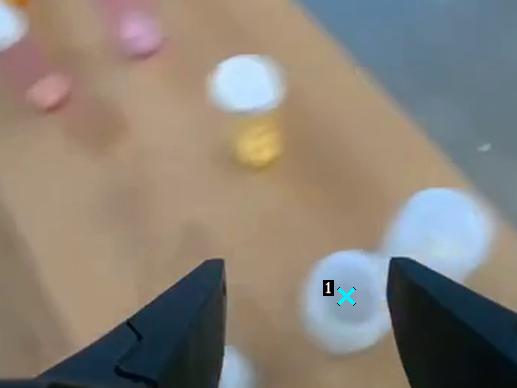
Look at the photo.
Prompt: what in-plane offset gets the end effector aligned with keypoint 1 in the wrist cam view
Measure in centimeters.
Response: 1.6 right, then 3.5 down

